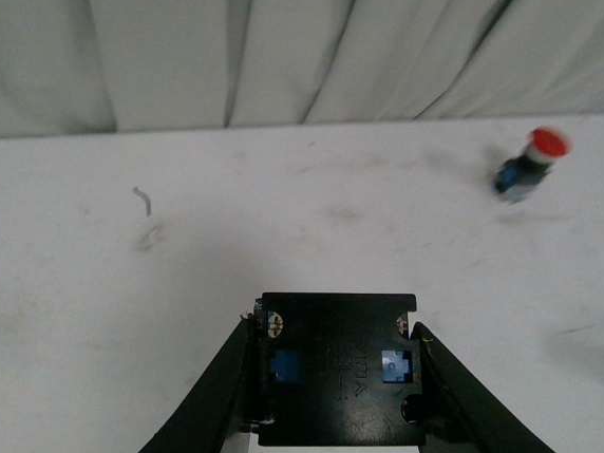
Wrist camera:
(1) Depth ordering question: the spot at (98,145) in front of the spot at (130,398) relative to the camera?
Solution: No
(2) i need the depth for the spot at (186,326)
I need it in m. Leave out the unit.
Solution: 0.310
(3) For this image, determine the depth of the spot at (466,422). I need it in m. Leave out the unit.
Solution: 0.069
